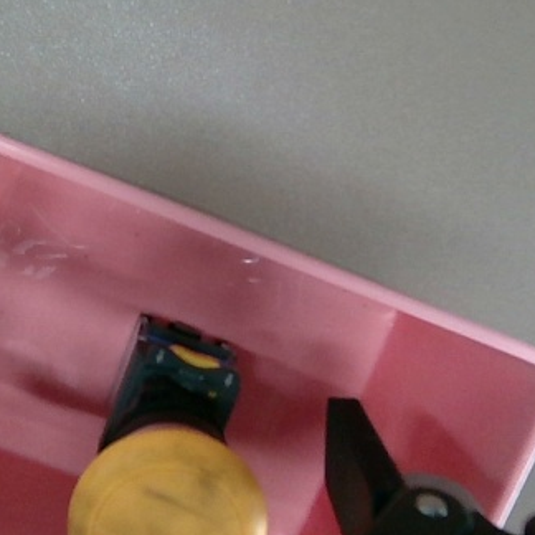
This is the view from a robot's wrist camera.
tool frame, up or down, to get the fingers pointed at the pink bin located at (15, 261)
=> Up.
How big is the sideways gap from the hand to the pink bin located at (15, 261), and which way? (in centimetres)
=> Left: 4.1 centimetres.
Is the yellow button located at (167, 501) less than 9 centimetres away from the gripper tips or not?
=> Yes.
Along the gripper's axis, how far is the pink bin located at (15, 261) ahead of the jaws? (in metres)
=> About 0.035 metres.
